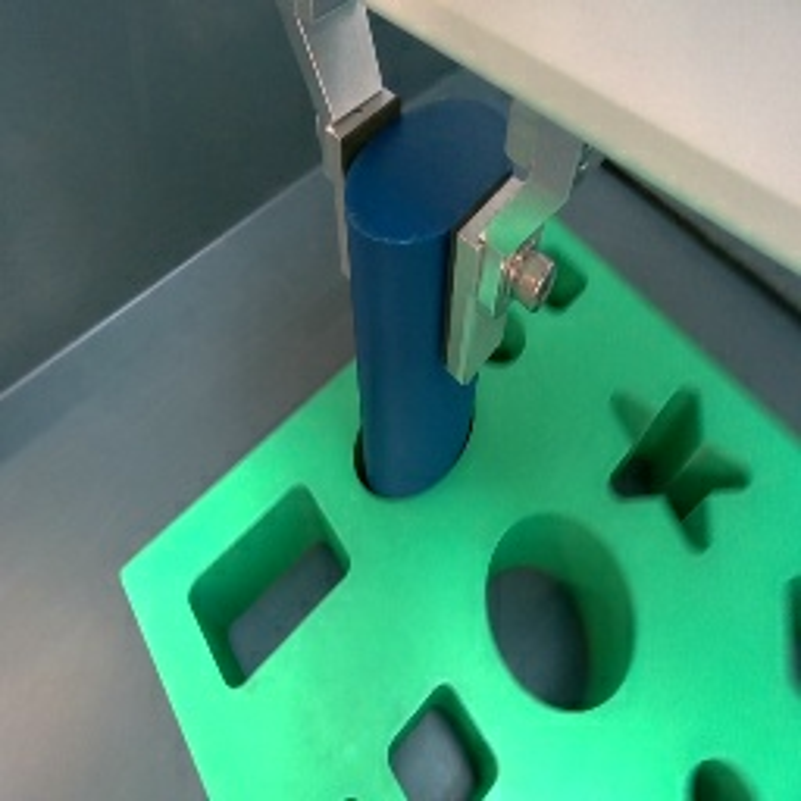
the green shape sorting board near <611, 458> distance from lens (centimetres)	19
